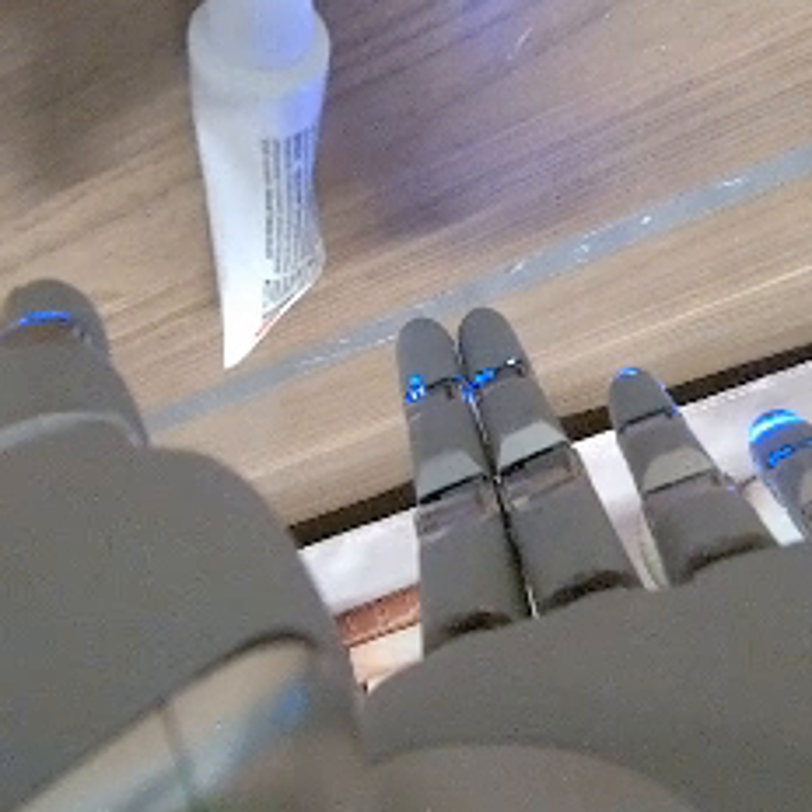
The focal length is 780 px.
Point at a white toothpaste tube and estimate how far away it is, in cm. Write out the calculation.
Pixel: (264, 117)
Endpoints: (199, 131), (321, 124)
Apparent size = √((321 - 199)² + (131 - 124)²) = 122 px
Physical size ≈ 2.3 cm
Depth = focal length · physical size / apparent size = 780 · 2.3 / 122 = 14.7 cm
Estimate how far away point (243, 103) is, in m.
0.13
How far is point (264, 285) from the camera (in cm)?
18.4
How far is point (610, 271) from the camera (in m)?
0.28
